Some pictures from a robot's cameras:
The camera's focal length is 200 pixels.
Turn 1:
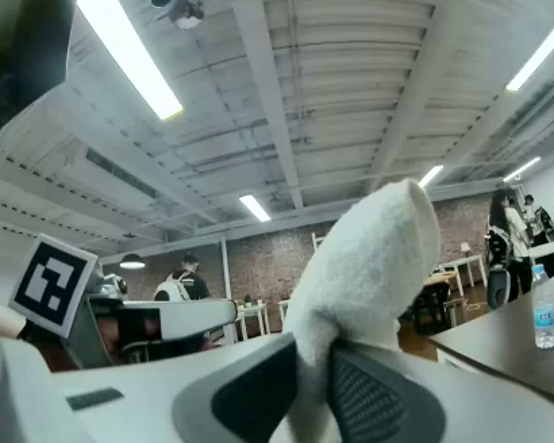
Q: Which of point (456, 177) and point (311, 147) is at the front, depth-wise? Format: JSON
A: {"result": "point (311, 147)"}
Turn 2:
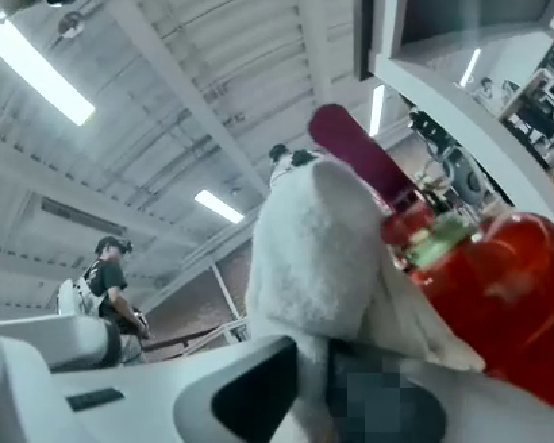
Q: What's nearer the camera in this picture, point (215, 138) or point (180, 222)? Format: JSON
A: {"result": "point (215, 138)"}
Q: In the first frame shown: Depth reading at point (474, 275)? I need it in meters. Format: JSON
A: {"result_m": 3.30}
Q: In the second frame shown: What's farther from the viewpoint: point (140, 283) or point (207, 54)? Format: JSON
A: {"result": "point (140, 283)"}
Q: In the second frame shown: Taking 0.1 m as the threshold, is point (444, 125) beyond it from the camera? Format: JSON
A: {"result": true}
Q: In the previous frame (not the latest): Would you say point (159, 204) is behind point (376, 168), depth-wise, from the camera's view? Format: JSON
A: {"result": true}
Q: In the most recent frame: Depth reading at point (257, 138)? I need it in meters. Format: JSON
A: {"result_m": 3.16}
